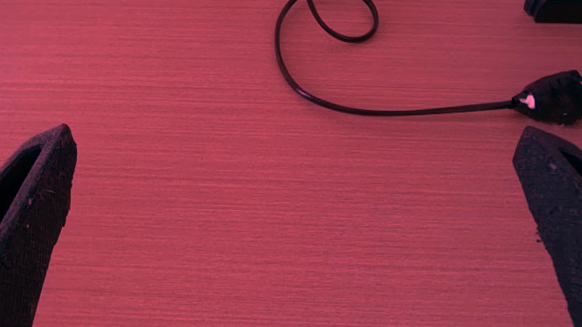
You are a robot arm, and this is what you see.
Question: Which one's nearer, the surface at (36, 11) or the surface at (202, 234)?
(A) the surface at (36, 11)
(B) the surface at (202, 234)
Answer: (B) the surface at (202, 234)

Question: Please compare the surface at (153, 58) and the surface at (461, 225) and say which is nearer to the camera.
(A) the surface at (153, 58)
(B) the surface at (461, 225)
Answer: (B) the surface at (461, 225)

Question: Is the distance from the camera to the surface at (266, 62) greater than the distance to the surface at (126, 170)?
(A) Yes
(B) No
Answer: (A) Yes

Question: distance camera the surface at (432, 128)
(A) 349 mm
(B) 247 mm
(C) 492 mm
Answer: (A) 349 mm

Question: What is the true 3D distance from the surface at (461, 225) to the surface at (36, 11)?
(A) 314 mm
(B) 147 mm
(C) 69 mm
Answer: (A) 314 mm

